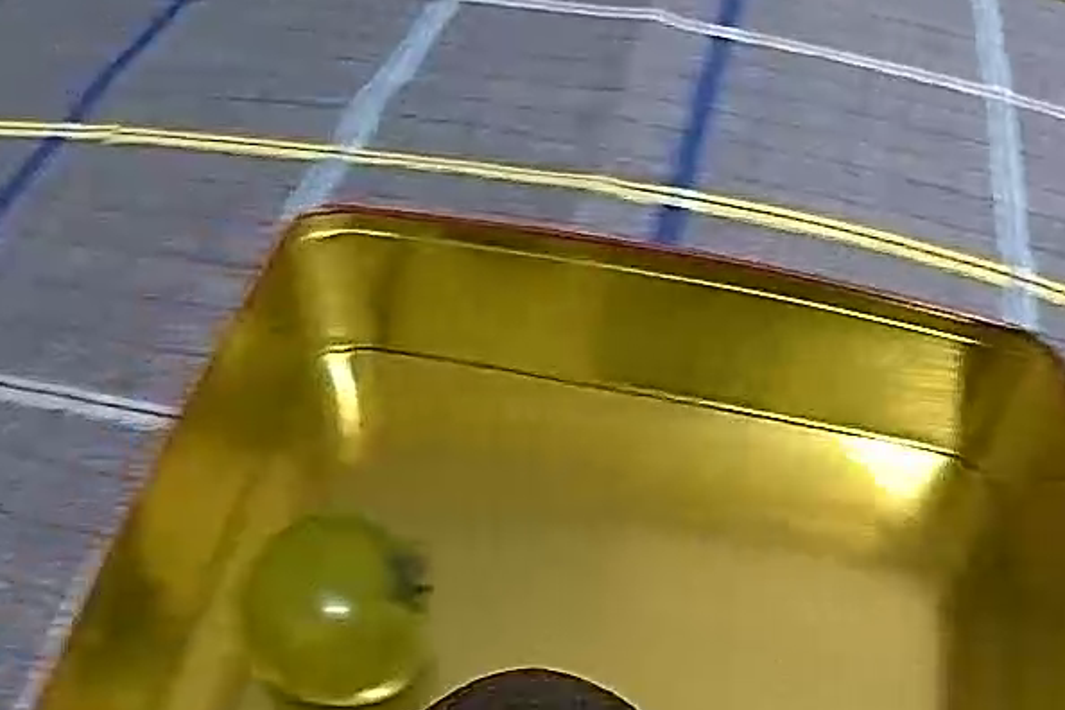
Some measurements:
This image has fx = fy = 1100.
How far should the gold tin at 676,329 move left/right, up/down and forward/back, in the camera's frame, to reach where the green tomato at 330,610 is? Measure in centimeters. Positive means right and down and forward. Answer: [-7.0, +6.0, -4.7]
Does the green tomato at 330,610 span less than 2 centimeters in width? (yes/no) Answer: No
